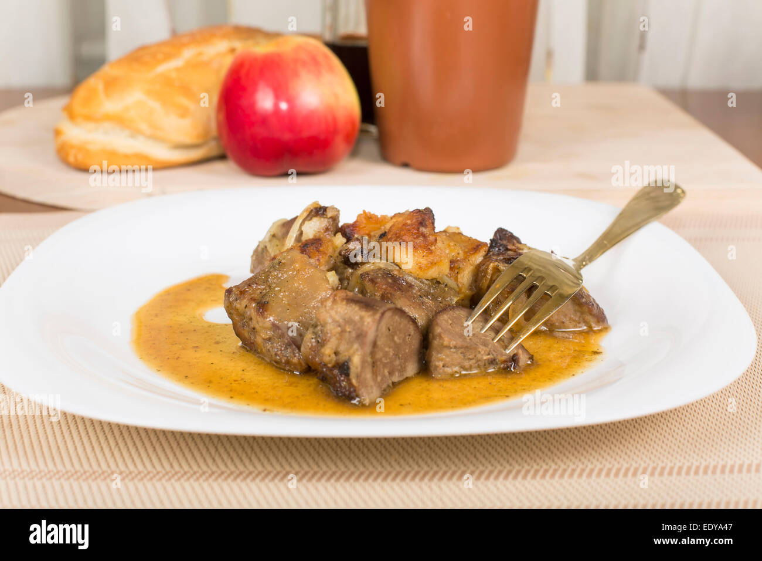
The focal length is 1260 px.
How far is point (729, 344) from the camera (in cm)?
40.2
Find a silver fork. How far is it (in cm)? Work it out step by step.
Pixel: (568, 270)
Opposite edges: (467, 325), (679, 186)
Apparent span = sqrt((679 - 467)^2 + (325 - 186)^2) = 254 px
Physical span: about 9.4 cm
Distance = focal length * physical span / apparent span = 1260 * 9.4 / 254 = 46.6 cm
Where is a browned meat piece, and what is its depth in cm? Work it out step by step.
Pixel: (414, 247)
Opposite edges: (340, 229), (478, 263)
Apparent span = sqrt((478 - 340)^2 + (263 - 229)^2) = 142 px
Physical span: about 5.3 cm
Distance = focal length * physical span / apparent span = 1260 * 5.3 / 142 = 47.0 cm
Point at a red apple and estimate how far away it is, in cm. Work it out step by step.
Pixel: (287, 108)
Opposite edges: (217, 127), (356, 90)
Apparent span = sqrt((356 - 217)^2 + (127 - 90)^2) = 144 px
Physical span: about 7.2 cm
Distance = focal length * physical span / apparent span = 1260 * 7.2 / 144 = 63.0 cm
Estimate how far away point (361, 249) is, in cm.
47.0
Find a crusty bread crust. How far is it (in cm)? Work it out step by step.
Pixel: (153, 101)
Opposite edges: (60, 156), (276, 34)
Apparent span = sqrt((276 - 60)^2 + (156 - 34)^2) = 248 px
Physical span: about 12.9 cm
Distance = focal length * physical span / apparent span = 1260 * 12.9 / 248 = 65.5 cm
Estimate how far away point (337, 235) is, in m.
0.478
